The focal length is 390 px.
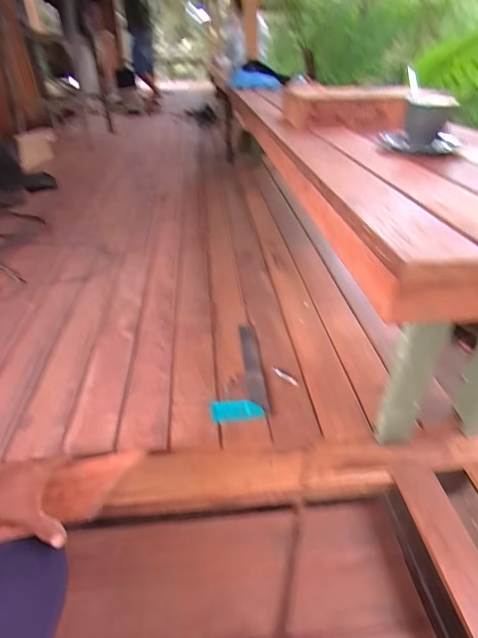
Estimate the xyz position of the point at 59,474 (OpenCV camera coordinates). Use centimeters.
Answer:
(-26.7, 23.1, 58.0)

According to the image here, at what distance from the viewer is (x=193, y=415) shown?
0.742m

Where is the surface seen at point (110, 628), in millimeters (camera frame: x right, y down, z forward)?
(-184, 446, 560)

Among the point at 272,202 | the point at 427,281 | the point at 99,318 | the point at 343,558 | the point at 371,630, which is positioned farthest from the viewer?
the point at 272,202

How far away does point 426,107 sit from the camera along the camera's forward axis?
1.975 ft

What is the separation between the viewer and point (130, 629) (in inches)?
22.11

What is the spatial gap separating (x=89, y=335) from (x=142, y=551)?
502 mm

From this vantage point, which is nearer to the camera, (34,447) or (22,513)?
(22,513)

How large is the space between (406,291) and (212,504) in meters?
0.485

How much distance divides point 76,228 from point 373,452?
3.919 ft

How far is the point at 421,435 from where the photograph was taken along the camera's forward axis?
27.21 inches

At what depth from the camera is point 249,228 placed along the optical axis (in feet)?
5.707

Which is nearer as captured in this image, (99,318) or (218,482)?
(218,482)

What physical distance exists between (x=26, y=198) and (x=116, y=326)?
115.6 cm

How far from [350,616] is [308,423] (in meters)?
0.291

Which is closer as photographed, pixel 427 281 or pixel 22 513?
pixel 427 281

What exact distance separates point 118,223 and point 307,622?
1.299 meters

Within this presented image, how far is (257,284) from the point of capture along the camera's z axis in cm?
109.1

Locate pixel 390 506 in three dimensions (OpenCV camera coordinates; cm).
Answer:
(27.5, 34.0, 70.6)

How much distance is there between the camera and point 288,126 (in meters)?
0.980

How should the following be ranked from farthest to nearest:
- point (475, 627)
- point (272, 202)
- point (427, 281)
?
point (272, 202), point (475, 627), point (427, 281)

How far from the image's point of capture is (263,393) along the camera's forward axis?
788 millimetres

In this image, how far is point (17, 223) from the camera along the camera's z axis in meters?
1.578
